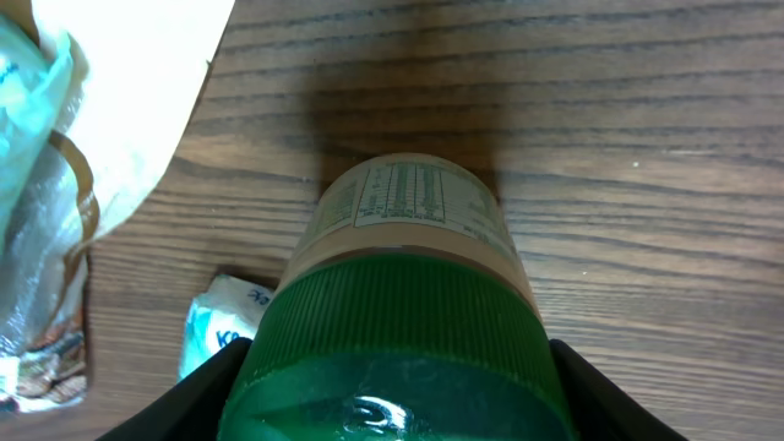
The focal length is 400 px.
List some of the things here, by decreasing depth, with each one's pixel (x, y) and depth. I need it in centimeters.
small white blue packet: [232, 308], 14.4 cm
clear plastic snack bag: [98, 97], 12.1 cm

